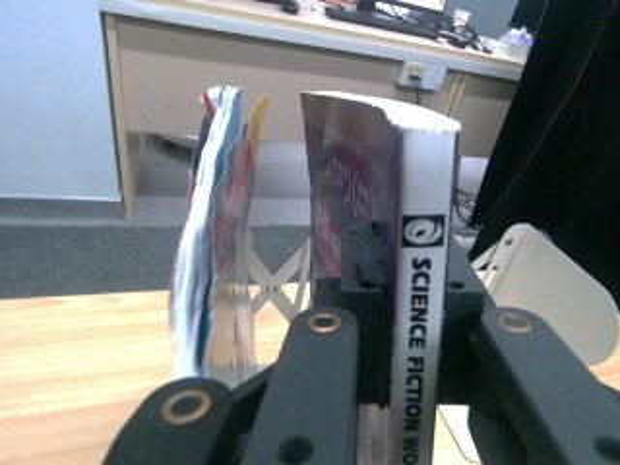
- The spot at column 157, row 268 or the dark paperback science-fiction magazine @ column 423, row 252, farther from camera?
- The spot at column 157, row 268.
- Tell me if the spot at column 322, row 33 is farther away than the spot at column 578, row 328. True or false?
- True.
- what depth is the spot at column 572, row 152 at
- 1.41 meters.
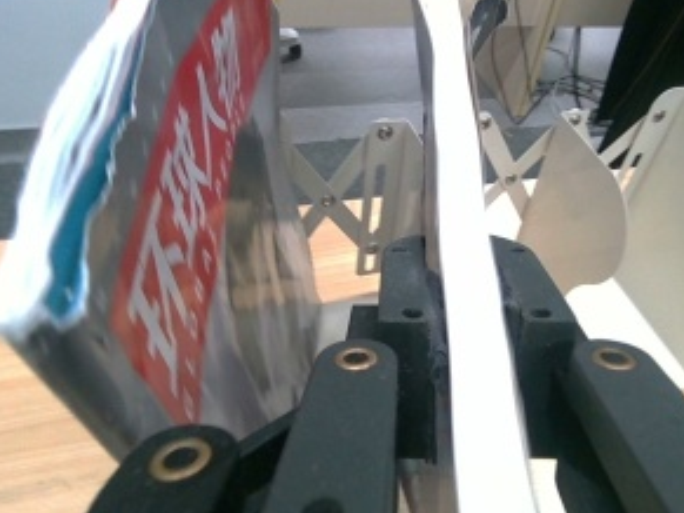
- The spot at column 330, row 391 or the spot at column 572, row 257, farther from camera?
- The spot at column 572, row 257.
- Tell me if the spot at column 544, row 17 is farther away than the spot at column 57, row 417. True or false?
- True.
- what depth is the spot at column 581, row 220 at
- 0.32 meters.
